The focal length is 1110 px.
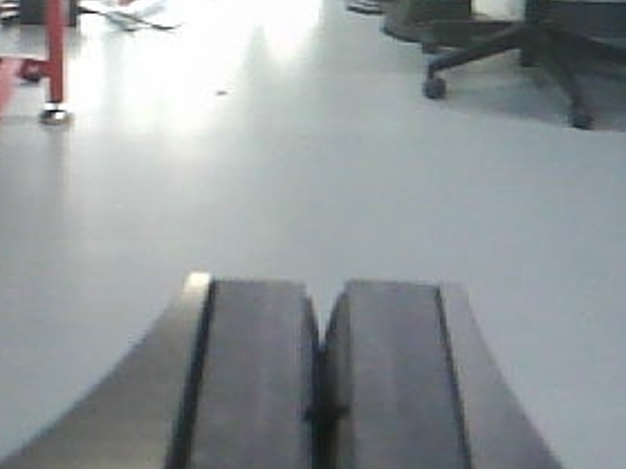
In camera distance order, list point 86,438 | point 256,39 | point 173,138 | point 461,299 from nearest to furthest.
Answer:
point 86,438 → point 461,299 → point 173,138 → point 256,39

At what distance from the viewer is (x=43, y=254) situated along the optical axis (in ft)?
6.321

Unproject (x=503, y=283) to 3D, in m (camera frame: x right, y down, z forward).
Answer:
(0.334, 0.085, 1.967)

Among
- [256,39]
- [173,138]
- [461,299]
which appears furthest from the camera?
[256,39]

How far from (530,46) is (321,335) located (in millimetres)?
2695

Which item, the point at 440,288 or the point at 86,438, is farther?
the point at 440,288

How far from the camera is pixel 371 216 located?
7.165 feet

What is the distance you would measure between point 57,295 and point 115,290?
93mm

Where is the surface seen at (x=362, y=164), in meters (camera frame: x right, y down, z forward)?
(0.107, -0.151, 2.400)

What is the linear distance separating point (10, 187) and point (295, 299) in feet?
6.930

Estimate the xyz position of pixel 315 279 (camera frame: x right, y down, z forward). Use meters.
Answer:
(0.004, 0.077, 1.942)

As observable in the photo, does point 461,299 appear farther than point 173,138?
No

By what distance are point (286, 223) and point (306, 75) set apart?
0.813 m

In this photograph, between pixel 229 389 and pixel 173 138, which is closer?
pixel 229 389

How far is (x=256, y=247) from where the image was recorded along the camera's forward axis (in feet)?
6.663

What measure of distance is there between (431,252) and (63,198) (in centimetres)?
70.6

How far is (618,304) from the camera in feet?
6.376

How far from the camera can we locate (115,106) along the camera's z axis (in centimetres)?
257.5

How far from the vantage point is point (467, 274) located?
198.5cm

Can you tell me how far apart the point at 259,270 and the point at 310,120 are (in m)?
0.719

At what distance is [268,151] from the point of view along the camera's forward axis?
2.423 m

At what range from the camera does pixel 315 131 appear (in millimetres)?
2528

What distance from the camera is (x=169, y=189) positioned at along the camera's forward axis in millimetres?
2218
